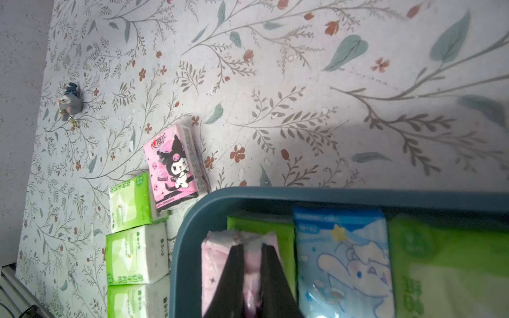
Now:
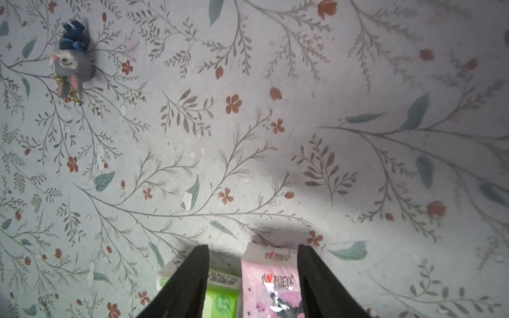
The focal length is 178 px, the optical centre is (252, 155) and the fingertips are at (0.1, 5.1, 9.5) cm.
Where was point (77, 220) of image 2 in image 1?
[83, 199]
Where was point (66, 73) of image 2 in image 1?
[65, 107]
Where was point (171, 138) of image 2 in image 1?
[119, 114]
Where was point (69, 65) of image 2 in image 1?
[66, 102]
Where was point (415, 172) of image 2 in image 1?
[231, 43]
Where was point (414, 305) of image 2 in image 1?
[258, 124]
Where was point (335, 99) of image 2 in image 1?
[185, 35]
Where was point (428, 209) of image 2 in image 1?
[244, 58]
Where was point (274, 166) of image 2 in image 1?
[166, 92]
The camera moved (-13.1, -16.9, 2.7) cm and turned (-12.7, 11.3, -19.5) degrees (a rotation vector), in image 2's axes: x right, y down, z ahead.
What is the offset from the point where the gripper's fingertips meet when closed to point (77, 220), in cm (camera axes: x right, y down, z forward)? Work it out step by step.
Same point in image 1: (83, 199)
Lens distortion: small
With the camera's turn undone = (83, 199) rotated by (12.7, -11.3, 19.5) degrees = (-1, 84)
Shift in y = 84 − 220 = -136 px
Pixels from centre = 84 − 155 = -71 px
Depth = (focal length × move down − pixels from centre × move ahead) / shift = (178 × (-16.9) − (-71) × 2.7) / (-136) = (-3008.2 − (-191.7)) / (-136) = -2816.5 / (-136) = 20.7 cm
Right of the camera ≈ -20.3 cm
Down from the camera ≈ 7.0 cm
Offset = (right, down, depth) − fingertips = (-20.3, 7.0, 20.7) − (0.1, 5.1, 9.5) = (-20.4, 1.9, 11.2) cm
Between the fingers? no
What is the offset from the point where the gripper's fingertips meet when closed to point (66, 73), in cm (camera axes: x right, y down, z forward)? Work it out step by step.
Same point in image 1: (65, 107)
Lens distortion: small
With the camera's turn undone = (65, 107) rotated by (12.7, -11.3, 19.5) degrees = (-22, -63)
Shift in y = -63 − 73 = -136 px
Pixels from centre = -63 − 155 = -218 px
Depth = (focal length × move down − pixels from centre × move ahead) / shift = (178 × (-16.9) − (-218) × 2.7) / (-136) = (-3008.2 − (-588.6)) / (-136) = -2419.6 / (-136) = 17.8 cm
Right of the camera ≈ -18.7 cm
Down from the camera ≈ -7.7 cm
Offset = (right, down, depth) − fingertips = (-18.7, -7.7, 17.8) − (0.1, 5.1, 9.5) = (-18.8, -12.8, 8.3) cm
Between the fingers? no
